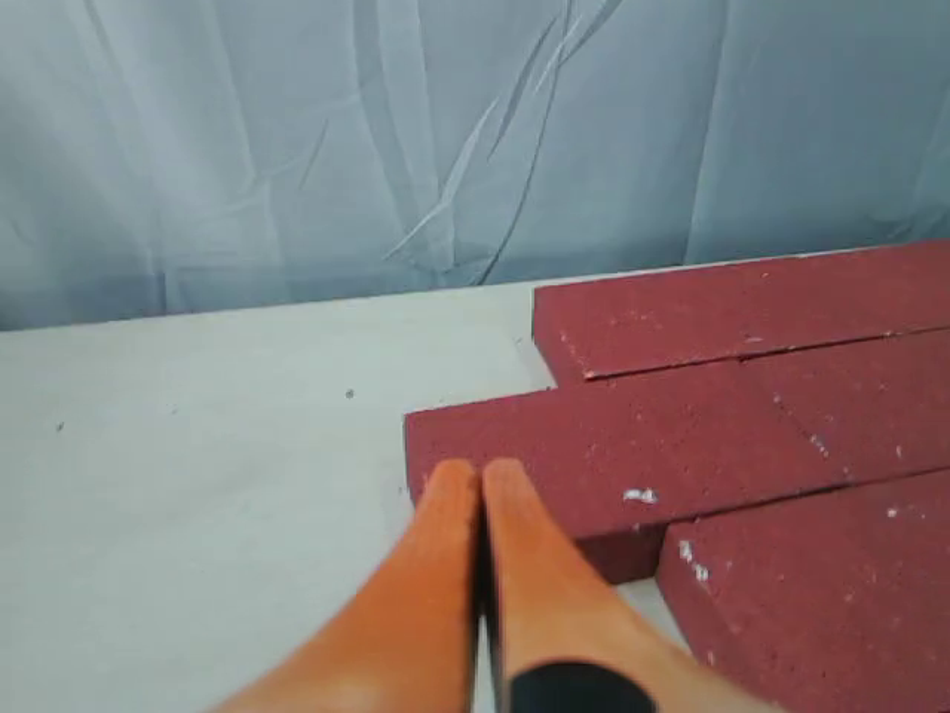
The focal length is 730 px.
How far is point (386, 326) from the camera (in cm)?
62.3
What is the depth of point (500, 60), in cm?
59.5
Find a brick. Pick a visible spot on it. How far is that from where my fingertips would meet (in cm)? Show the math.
Where the fingertips would meet: at (483, 517), depth: about 12.0 cm
Brick: at (693, 437), depth: about 44.3 cm
Ahead = object depth - fingertip depth = 44.3 - 12.0 = 32.3 cm
Right of the fingertips: about 13.1 cm
Down from the fingertips: about 3.8 cm
Straight-line distance = sqrt(ahead^2 + right^2 + down^2) = sqrt(32.3^2 + 13.1^2 + 3.8^2) = 35.1 cm
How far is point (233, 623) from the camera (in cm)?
39.1
